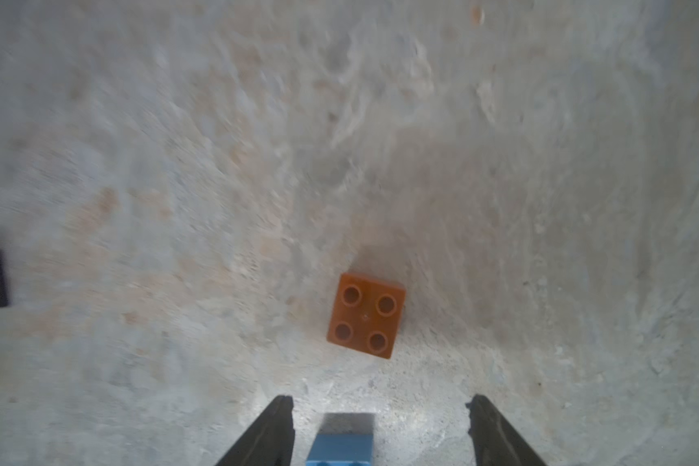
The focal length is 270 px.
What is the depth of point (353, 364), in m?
0.151
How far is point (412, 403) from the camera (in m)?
0.148
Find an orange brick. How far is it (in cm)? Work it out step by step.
Pixel: (365, 315)
Edges: (333, 305), (400, 323)
Span in the image = sqrt((400 - 333)^2 + (323 - 305)^2) = 69 px
Physical span: about 3.3 cm
Distance = focal length * physical span / span in the image = 270 * 3.3 / 69 = 12.9 cm
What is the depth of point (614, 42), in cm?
14.1
